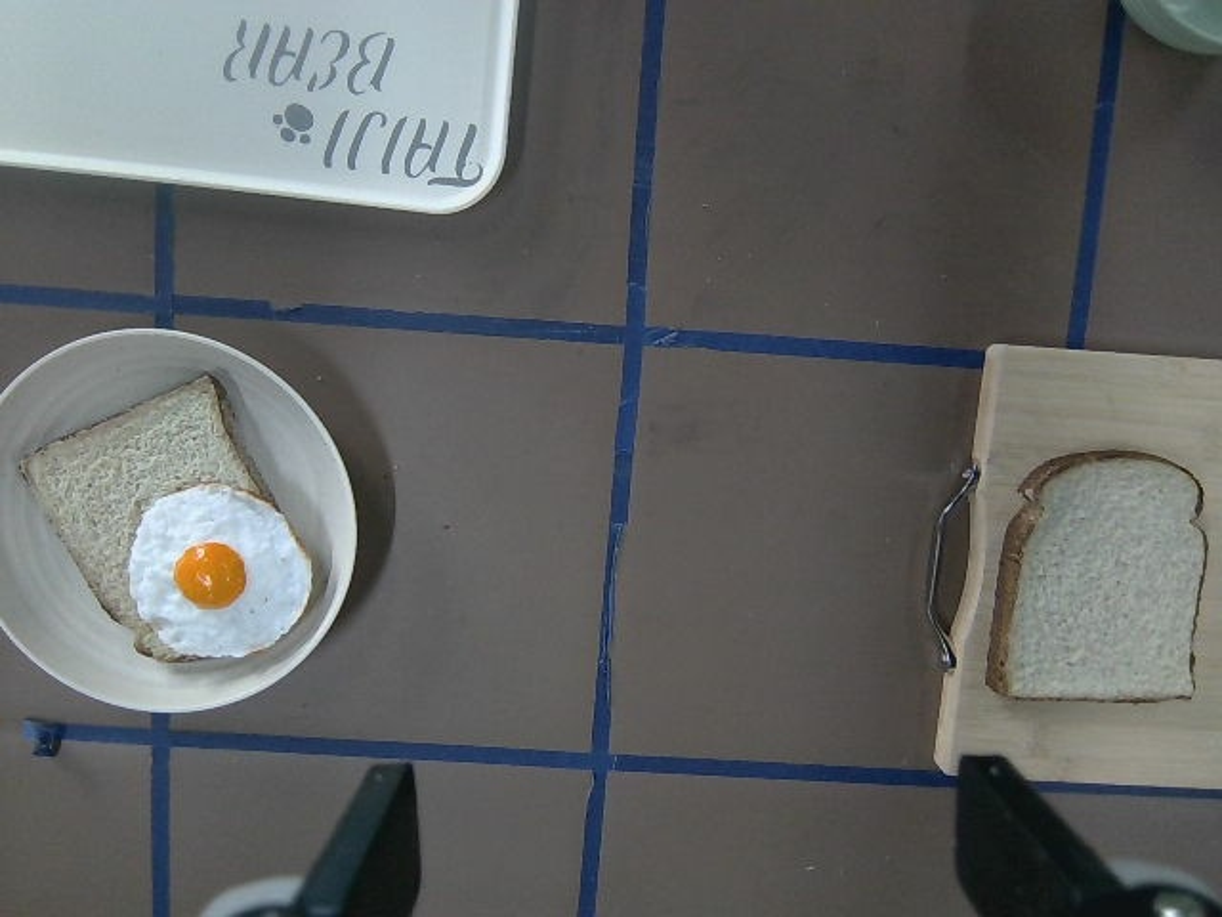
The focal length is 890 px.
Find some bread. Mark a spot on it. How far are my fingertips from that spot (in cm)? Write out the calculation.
Where the fingertips would meet: pixel (680, 778), depth ~ 16.0 cm
Bread: pixel (1100, 574), depth ~ 46.9 cm
Ahead = object depth - fingertip depth = 46.9 - 16.0 = 30.9 cm
Right of the fingertips ~ 24.5 cm
Down from the fingertips ~ 0.3 cm
Straight-line distance = sqrt(ahead**2 + right**2 + down**2) = sqrt(30.9**2 + 24.5**2 + 0.3**2) = 39.4 cm
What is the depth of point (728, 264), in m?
0.466
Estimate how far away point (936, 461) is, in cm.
48.4
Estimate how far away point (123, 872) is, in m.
0.503
